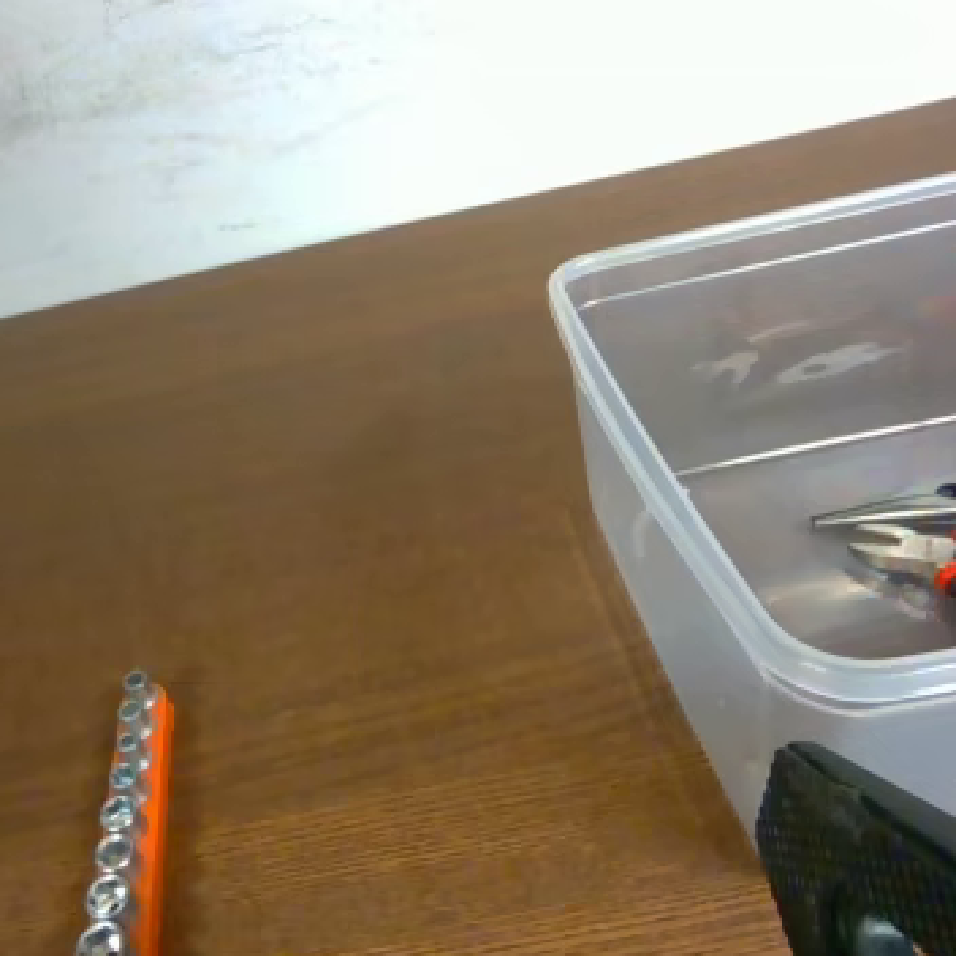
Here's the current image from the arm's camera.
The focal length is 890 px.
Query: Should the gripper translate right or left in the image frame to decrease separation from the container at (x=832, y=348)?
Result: right
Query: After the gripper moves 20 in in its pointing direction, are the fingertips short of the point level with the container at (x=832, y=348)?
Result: no
